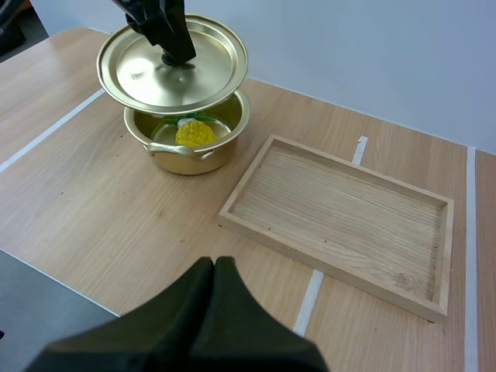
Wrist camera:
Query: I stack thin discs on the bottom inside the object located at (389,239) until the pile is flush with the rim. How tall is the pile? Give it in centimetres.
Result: 1.6
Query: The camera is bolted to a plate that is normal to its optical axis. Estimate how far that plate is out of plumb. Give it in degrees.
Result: 53
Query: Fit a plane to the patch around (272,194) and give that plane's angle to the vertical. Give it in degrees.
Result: 90
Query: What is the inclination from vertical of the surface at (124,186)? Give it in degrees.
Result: 90
